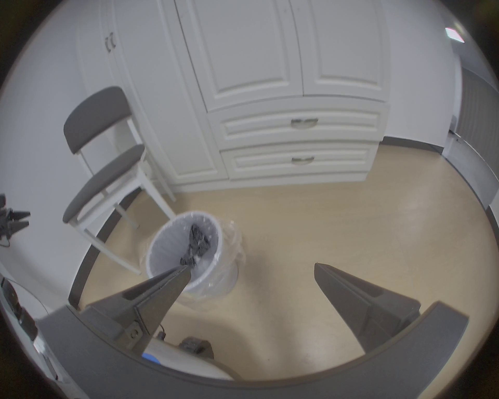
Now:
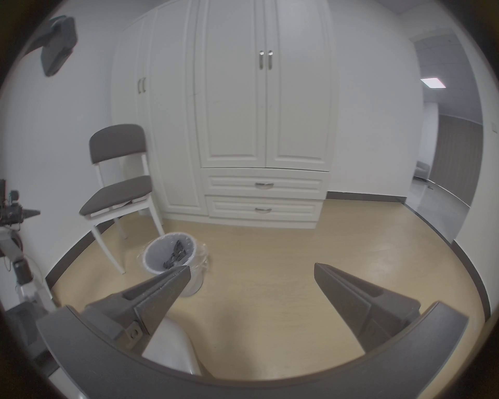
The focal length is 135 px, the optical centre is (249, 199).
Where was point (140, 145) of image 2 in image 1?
[121, 110]
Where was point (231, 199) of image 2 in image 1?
[257, 150]
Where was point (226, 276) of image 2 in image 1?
[269, 258]
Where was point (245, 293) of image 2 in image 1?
[299, 281]
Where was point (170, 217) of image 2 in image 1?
[182, 189]
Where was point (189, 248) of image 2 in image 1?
[212, 234]
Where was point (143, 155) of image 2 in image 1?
[129, 120]
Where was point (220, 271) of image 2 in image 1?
[259, 252]
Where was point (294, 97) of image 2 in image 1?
out of view
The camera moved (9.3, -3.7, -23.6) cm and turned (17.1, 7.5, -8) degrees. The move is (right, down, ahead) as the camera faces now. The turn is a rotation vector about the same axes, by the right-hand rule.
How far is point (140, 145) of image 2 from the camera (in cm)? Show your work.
Match in image 1: (121, 110)
Lens distortion: too large to triangulate
Depth ≈ 68.3 cm
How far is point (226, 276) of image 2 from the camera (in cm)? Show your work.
Match in image 1: (269, 258)
Lens distortion: too large to triangulate
Depth ≈ 63.1 cm
